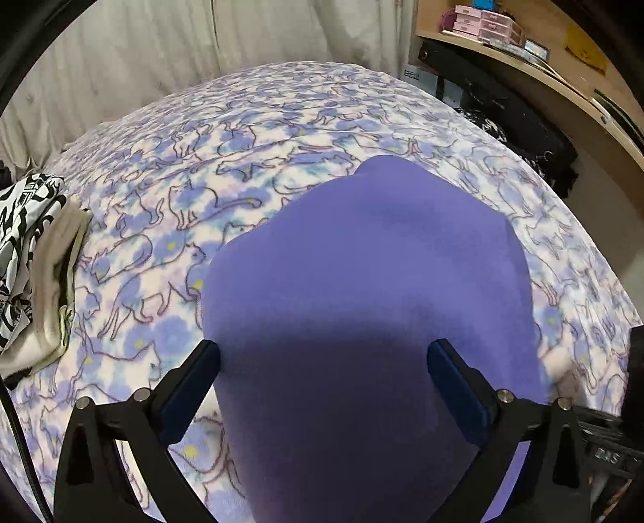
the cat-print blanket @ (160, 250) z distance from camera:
22.8 cm
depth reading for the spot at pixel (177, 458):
12.5 cm
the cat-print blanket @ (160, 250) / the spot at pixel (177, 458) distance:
20.6 cm
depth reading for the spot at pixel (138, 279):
20.8 cm
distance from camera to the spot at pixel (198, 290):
20.5 cm
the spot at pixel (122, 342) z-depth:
17.2 cm
